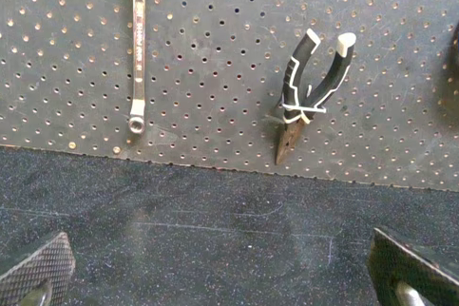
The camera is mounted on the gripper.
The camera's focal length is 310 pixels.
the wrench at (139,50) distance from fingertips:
25.7 centimeters
